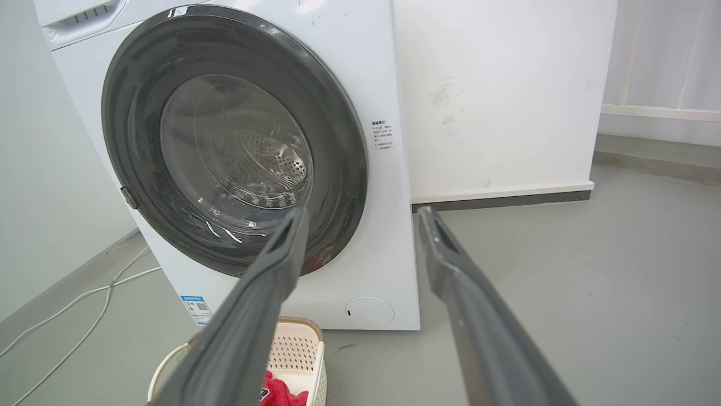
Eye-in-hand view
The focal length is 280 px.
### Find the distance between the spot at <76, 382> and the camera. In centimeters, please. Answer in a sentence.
The estimated depth of the spot at <76, 382> from the camera is 69.0 cm.

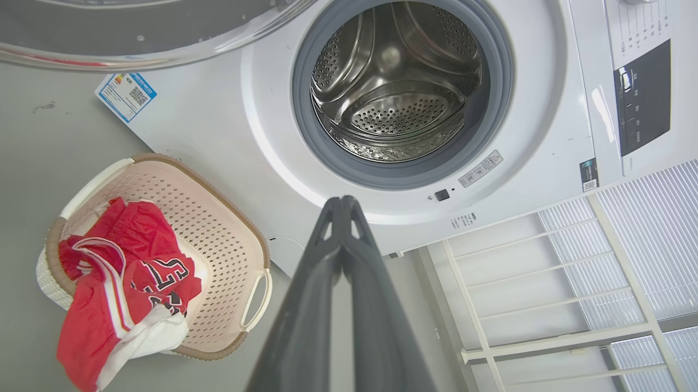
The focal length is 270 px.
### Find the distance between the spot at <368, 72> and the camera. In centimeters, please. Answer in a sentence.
The estimated depth of the spot at <368, 72> from the camera is 76.5 cm.

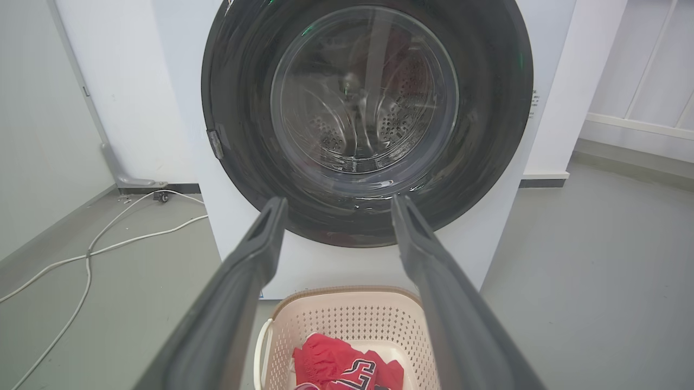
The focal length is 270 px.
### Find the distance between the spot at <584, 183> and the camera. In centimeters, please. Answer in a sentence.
The estimated depth of the spot at <584, 183> from the camera is 121.3 cm.

